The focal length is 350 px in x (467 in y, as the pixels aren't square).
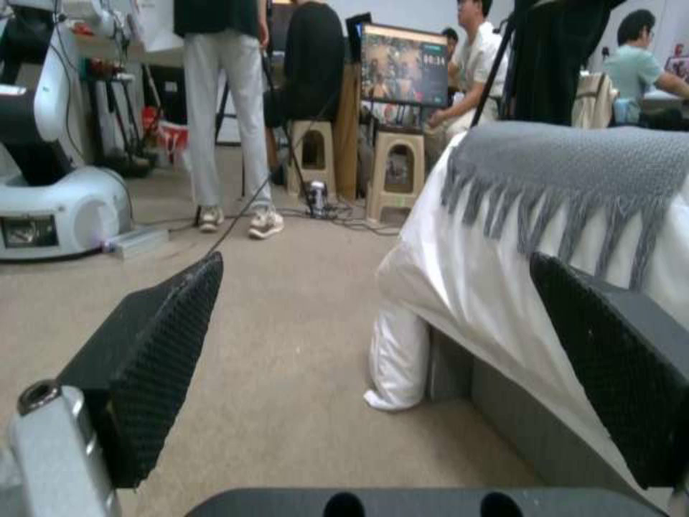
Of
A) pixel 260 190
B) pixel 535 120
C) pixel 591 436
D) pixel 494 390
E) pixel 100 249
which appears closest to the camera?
pixel 591 436

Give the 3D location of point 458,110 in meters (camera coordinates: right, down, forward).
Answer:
(0.719, -0.720, 2.296)

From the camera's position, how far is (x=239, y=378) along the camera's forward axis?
92.9 cm

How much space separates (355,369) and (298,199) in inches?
61.01

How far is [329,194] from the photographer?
2519mm

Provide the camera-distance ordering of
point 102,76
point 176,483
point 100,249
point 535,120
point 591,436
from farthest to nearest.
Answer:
point 102,76 > point 100,249 > point 535,120 > point 176,483 > point 591,436

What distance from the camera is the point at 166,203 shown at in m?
2.13

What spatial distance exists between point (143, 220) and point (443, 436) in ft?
5.67

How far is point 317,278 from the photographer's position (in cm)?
147.4

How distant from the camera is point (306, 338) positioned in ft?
3.63

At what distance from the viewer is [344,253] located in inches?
68.22

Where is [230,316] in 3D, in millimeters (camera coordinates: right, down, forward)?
(-394, 148, 1170)

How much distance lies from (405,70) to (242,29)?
0.97 metres

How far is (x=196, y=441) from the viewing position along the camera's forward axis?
2.461 ft

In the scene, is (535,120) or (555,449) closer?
(555,449)

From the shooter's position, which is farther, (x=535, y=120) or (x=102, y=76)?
(x=102, y=76)

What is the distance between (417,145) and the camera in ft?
6.76

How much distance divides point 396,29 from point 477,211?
5.575 feet

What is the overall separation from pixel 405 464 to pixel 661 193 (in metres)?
0.57

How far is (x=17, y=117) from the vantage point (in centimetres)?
120.0

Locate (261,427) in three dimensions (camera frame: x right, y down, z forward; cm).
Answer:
(-19.8, 29.2, 79.9)

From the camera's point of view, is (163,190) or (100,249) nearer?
(100,249)

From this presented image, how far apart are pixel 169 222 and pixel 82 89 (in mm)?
1062
